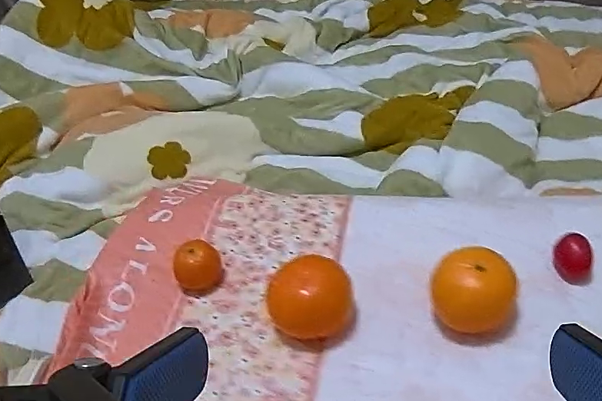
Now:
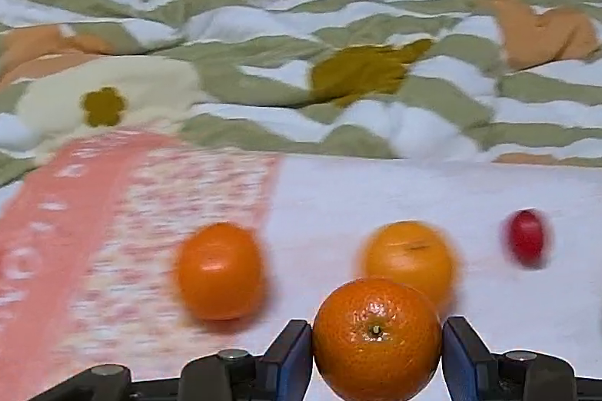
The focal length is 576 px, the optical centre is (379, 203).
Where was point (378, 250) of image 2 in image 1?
[446, 272]
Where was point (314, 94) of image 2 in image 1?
[367, 142]
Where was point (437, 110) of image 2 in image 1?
[484, 152]
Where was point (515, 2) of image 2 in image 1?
[548, 45]
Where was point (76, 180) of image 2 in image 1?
[164, 224]
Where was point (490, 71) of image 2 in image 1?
[530, 113]
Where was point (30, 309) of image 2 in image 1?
[131, 337]
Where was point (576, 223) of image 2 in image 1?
out of view
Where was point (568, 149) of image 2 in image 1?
out of view
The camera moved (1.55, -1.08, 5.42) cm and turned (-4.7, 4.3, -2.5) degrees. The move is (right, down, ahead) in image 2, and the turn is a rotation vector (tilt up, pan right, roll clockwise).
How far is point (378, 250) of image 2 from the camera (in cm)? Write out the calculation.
Same point in image 1: (446, 272)
Lens distortion: small
Without the rotation = (446, 272) rotated by (4.7, -4.3, 2.5) degrees = (400, 226)
Parallax in y = 226 - 250 = -24 px
Pixels from centre = 226 - 203 = 23 px
Depth = (focal length * move down - pixels from centre * move ahead) / parallax = (576 * (-1.08) - 23 * 5.42) / (-24) = (-622.08 - 124.66) / (-24) = -746.74 / (-24) = 31.1 cm
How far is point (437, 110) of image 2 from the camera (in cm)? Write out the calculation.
Same point in image 1: (484, 152)
Lens distortion: small
Without the rotation = (484, 152) rotated by (4.7, -4.3, 2.5) degrees = (444, 108)
Parallax in x = 444 - 437 = 7 px, too small to triangulate
Depth: about 72.8 cm
